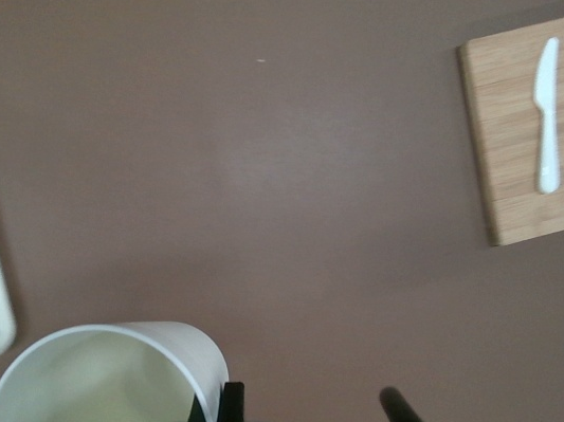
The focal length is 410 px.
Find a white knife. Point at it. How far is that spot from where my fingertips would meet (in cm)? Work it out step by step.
Where the fingertips would meet: pixel (219, 403), depth: about 16.4 cm
White knife: pixel (546, 115), depth: about 46.7 cm
Ahead = object depth - fingertip depth = 46.7 - 16.4 = 30.3 cm
Right of the fingertips: about 35.6 cm
Down from the fingertips: about -22.0 cm
Distance = sqrt(ahead^2 + right^2 + down^2) = sqrt(30.3^2 + 35.6^2 + (-22.0)^2) = 51.7 cm
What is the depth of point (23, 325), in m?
0.454
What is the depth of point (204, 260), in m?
0.466
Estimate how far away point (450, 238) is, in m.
0.490
